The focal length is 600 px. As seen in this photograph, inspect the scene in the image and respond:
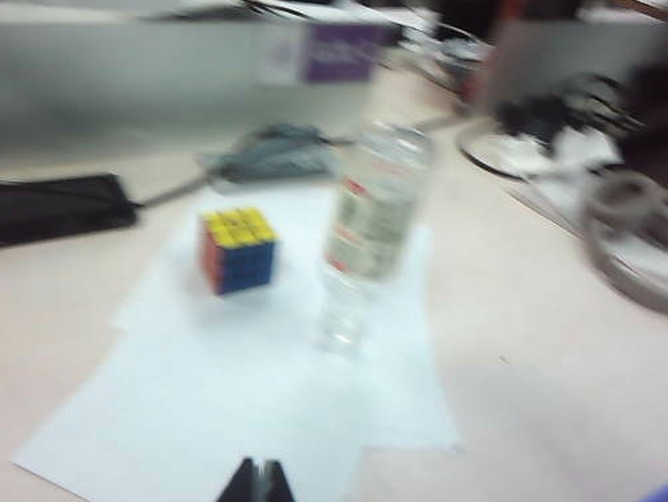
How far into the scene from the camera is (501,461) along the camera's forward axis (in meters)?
0.463

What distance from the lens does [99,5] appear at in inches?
28.77

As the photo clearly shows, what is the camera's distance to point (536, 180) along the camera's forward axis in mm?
844

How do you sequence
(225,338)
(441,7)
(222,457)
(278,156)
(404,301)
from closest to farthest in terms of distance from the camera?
1. (222,457)
2. (225,338)
3. (404,301)
4. (278,156)
5. (441,7)

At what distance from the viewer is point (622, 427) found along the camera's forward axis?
0.512 m

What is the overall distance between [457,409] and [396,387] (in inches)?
2.02

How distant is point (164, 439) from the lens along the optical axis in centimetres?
42.6

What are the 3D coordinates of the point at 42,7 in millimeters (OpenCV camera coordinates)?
(-351, -294, 709)

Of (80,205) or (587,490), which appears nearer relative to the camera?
(587,490)

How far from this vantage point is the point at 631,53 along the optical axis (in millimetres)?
1068

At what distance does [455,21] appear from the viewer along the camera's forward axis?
1078mm

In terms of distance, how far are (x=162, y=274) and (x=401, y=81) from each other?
68.4 centimetres

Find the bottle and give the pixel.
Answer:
[375,221]

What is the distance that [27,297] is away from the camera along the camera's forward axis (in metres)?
0.511

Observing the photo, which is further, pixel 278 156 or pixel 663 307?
pixel 278 156

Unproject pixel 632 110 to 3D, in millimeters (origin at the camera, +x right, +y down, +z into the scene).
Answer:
(527, -248, 1068)

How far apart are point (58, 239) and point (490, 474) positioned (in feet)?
1.438

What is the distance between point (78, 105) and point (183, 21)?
15.0 centimetres
